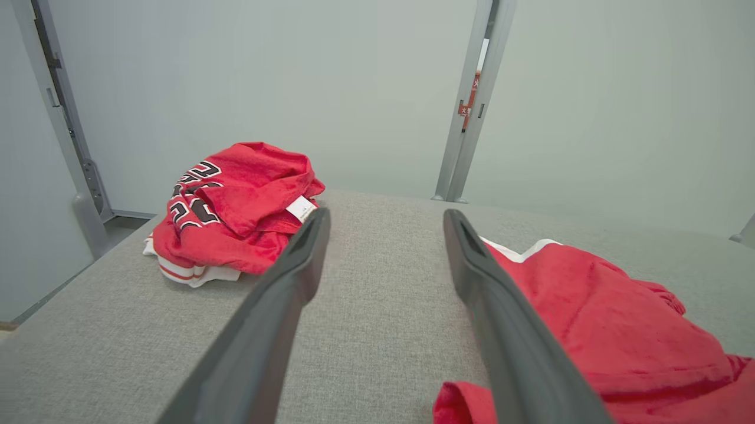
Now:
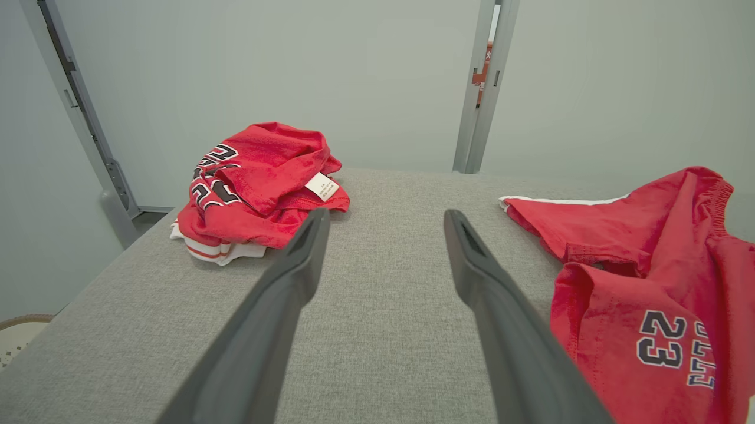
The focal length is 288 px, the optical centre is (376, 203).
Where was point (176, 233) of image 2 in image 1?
[149, 249]
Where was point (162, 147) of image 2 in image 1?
[143, 151]
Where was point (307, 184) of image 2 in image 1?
[288, 207]
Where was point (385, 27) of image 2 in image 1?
[377, 54]
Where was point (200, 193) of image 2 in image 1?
[179, 212]
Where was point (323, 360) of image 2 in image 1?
[290, 394]
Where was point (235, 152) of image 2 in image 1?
[218, 169]
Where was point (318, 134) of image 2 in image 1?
[304, 157]
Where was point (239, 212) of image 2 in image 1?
[217, 234]
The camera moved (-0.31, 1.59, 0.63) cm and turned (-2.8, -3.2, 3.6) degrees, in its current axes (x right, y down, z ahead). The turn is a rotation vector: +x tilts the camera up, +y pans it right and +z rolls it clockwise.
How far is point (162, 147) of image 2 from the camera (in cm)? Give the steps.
In image 1: (143, 151)
Lens distortion: small
With the camera's turn undone = (143, 151) rotated by (2.8, 3.2, -3.6) degrees = (164, 153)
Parallax in y = 153 - 147 = 6 px, too small to triangulate
Estimated depth ~ 76.1 cm
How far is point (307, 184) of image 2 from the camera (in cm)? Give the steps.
In image 1: (288, 207)
Lens distortion: small
With the camera's turn undone = (288, 207) rotated by (2.8, 3.2, -3.6) degrees = (305, 198)
Parallax in y = 198 - 184 = 14 px
Pixels from centre = 198 - 203 = -5 px
Depth = (focal length * move down - pixels from centre * move ahead) / parallax = (288 * 1.59 - (-5) * 0.63) / 14 = (457.92 - (-3.15)) / 14 = 461.07 / 14 = 32.9 cm
